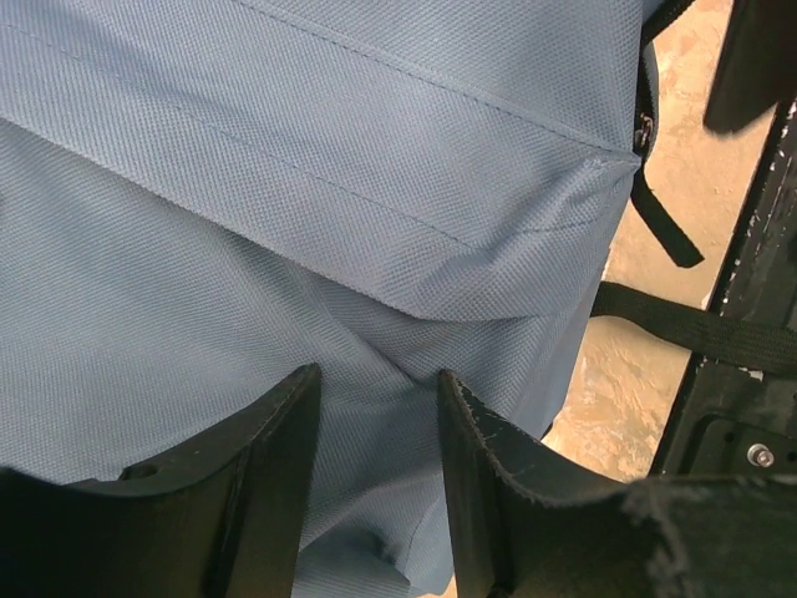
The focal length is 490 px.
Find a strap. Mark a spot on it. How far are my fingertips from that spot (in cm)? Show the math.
Where the fingertips would meet: pixel (379, 383), depth ≈ 14.8 cm
Strap: pixel (740, 343), depth ≈ 28.6 cm
Forward = object depth - fingertip depth = 28.6 - 14.8 = 13.8 cm
Right of the fingertips ≈ 20.7 cm
Down from the fingertips ≈ 0.0 cm
Distance = √(forward² + right² + down²) = √(13.8² + 20.7² + 0.0²) = 24.9 cm
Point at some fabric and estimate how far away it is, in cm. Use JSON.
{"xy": [253, 189], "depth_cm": 13.0}
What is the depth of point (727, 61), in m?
0.148
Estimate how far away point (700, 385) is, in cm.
29.2
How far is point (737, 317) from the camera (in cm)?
28.7
